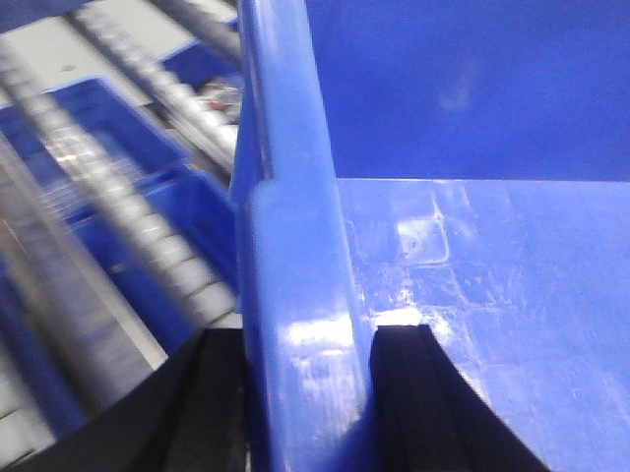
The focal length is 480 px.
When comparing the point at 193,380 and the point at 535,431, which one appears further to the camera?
the point at 535,431

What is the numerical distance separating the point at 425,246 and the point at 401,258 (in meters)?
0.020

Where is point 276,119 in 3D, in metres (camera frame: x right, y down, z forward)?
(-0.005, -0.020, 0.104)

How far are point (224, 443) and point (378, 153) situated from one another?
0.276 metres

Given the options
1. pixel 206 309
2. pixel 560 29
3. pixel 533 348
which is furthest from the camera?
pixel 206 309

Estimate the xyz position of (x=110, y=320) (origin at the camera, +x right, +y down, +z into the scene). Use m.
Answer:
(-0.142, 0.079, 0.367)

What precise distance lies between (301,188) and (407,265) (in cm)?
21.4

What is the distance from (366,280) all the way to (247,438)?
214 millimetres

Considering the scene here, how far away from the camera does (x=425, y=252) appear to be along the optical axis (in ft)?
1.030

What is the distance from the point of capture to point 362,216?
317mm

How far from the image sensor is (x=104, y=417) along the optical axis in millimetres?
74

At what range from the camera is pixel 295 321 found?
0.095m

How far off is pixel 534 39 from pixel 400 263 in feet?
0.473

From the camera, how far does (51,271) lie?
397 mm

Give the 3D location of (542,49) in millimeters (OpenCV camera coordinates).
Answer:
(122, -84, 247)

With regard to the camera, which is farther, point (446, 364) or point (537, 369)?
point (537, 369)

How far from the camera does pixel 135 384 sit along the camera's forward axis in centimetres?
34.9

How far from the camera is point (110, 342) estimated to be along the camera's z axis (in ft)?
1.171

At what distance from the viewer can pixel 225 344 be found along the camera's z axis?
0.098 meters

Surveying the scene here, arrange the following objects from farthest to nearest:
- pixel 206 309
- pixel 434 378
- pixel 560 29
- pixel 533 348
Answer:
pixel 206 309 > pixel 533 348 > pixel 560 29 > pixel 434 378

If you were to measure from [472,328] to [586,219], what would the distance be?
0.420 ft

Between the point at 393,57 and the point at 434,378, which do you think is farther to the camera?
the point at 393,57

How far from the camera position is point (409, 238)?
317 millimetres
